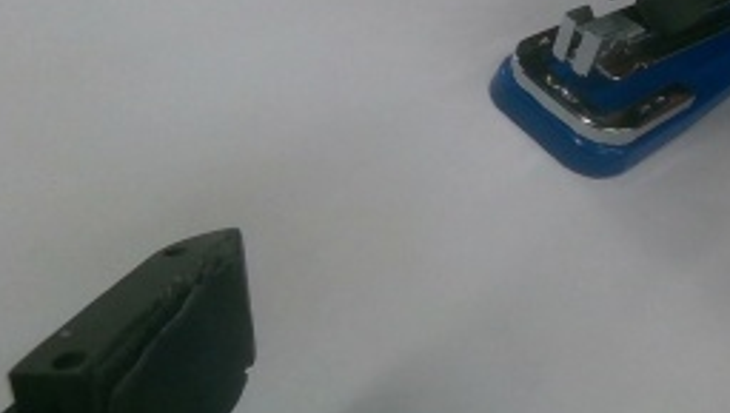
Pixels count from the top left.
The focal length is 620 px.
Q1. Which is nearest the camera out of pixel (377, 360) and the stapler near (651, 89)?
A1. Pixel (377, 360).

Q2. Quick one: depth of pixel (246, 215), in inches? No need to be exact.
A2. About 7 inches.

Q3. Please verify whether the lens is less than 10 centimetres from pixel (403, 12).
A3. No.

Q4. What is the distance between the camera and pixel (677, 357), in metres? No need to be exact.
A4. About 0.15 metres.

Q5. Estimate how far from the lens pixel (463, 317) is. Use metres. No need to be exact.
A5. About 0.16 metres.

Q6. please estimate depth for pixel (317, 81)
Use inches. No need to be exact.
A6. About 9 inches.

